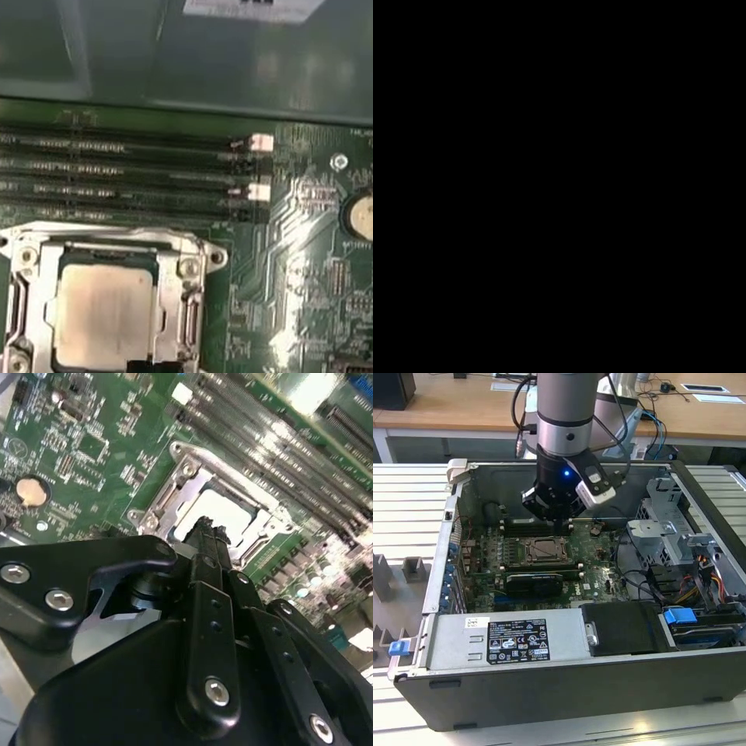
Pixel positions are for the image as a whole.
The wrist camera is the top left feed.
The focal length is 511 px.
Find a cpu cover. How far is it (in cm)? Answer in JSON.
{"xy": [191, 318], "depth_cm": 21.5}
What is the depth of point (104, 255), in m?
0.22
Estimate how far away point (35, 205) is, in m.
0.22
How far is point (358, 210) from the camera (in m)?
0.22
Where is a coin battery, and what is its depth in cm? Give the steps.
Position in the image: (371, 214)
Edge pixels: (363, 239), (372, 192)
Apparent size = sqrt((372 - 363)**2 + (239 - 192)**2) = 48 px
Actual size ~ 2.1 cm
Depth = focal length * actual size / apparent size = 511 * 2.1 / 48 = 22.4 cm
